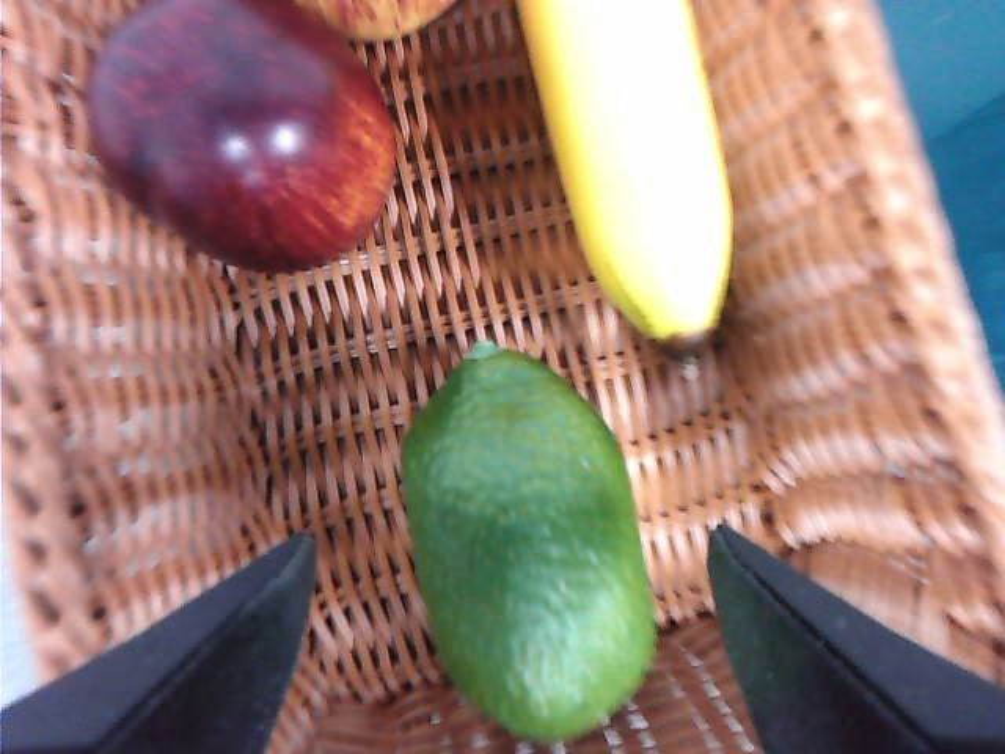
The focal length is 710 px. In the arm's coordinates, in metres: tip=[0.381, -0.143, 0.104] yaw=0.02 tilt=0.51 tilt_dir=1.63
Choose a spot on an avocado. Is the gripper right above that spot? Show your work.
Avocado: at (526, 541)
Spot straight below the gripper: (521, 541)
Error right in the image ≈ 0.001 m
Error up in the image ≈ 0.000 m
Image right, in the arm's axes = (cos(yaw), sin(yaw)) = (cos(0.02), sin(0.02)) = (1.000, 0.020)
Image up, in the arm's axes = (-sin(yaw), cos(yaw)) = (-0.020, 1.000)
Move = error right · image right + error up · image up = 0.001 · (1.000, 0.020) + 0.000 · (-0.020, 1.000) = (0.001, 0.000) m
New position = tip + move = (0.381, -0.143) + (0.001, 0.000) = (0.382, -0.143) m
Distance to move = √(0.001² + 0.000²) = 0.001 m
Lined up (within 0.02 m)? 0.001 < 0.02, so yes
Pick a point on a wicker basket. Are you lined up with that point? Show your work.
Wicker basket: at (815, 393)
Spot straight below the gripper: (521, 541)
Error right in the image ≈ 0.071 m
Error up in the image ≈ 0.032 m
Image right, in the arm's axes = (cos(yaw), sin(yaw)) = (cos(0.02), sin(0.02)) = (1.000, 0.020)
Image up, in the arm's axes = (-sin(yaw), cos(yaw)) = (-0.020, 1.000)
Move = error right · image right + error up · image up = 0.071 · (1.000, 0.020) + 0.032 · (-0.020, 1.000) = (0.070, 0.033) m
New position = tip + move = (0.381, -0.143) + (0.070, 0.033) = (0.451, -0.110) m
Distance to move = √(0.070² + 0.033²) = 0.077 m
Lined up (within 0.02 m)? 0.077 ≥ 0.02, so no
